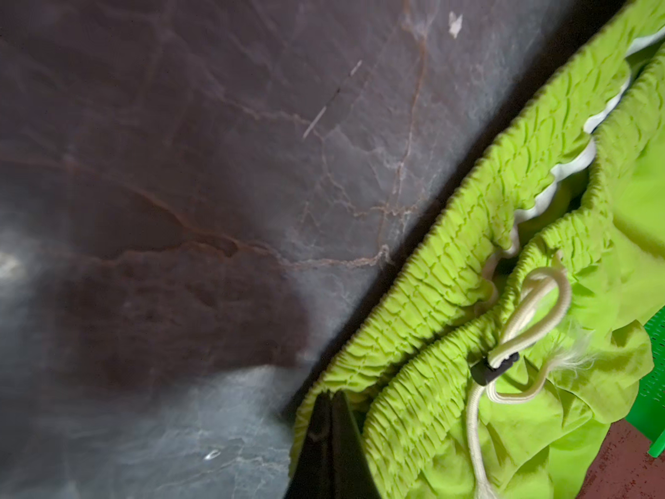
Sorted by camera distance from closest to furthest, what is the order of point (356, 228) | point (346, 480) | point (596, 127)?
1. point (346, 480)
2. point (356, 228)
3. point (596, 127)

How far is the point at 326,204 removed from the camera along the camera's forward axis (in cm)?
8.6

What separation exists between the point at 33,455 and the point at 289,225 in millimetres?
82

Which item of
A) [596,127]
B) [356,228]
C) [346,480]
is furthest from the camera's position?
[596,127]

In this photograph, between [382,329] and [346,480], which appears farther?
[382,329]

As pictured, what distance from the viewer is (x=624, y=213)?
17.9 cm

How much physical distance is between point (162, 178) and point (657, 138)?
0.242 meters

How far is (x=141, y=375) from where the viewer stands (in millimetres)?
75

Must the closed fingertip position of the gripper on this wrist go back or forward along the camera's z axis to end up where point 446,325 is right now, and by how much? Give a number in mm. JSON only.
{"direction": "forward", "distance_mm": 31}

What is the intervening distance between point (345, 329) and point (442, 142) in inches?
2.98

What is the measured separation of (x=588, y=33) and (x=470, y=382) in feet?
0.525

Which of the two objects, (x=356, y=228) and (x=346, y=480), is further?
(x=356, y=228)

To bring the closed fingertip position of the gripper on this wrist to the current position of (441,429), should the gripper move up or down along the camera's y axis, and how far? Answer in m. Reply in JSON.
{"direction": "down", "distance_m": 0.028}

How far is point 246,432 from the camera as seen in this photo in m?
0.103

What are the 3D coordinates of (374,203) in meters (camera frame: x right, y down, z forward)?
(0.014, -0.015, 0.096)

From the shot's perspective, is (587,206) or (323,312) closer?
(323,312)

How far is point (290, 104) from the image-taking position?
71 mm

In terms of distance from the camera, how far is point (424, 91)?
9.1 centimetres

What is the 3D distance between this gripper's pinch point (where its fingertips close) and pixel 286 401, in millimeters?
22

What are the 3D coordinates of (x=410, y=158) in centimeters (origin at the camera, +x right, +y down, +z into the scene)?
(2.7, -3.0, 9.8)

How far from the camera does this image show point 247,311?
3.35 inches

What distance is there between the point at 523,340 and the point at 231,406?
0.121m

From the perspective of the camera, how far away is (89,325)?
0.211 feet

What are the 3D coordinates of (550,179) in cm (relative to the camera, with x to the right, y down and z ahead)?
(10.1, -3.1, 13.1)

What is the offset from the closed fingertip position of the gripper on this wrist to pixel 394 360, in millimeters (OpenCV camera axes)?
(27, -7, 25)

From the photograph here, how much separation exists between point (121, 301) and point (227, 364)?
0.036 meters

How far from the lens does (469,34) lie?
3.64 inches
